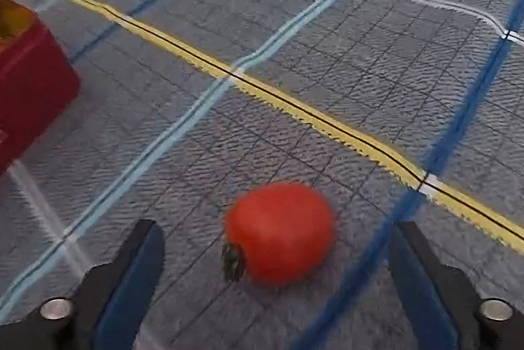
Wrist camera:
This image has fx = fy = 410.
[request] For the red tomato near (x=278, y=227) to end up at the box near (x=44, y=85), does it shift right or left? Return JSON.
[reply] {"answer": "left"}
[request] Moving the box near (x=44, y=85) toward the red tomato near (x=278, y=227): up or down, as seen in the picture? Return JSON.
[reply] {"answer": "down"}
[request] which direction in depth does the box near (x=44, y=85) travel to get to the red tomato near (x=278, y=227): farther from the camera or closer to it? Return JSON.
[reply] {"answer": "closer"}
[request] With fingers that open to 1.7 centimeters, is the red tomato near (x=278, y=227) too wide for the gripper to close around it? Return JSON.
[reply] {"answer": true}
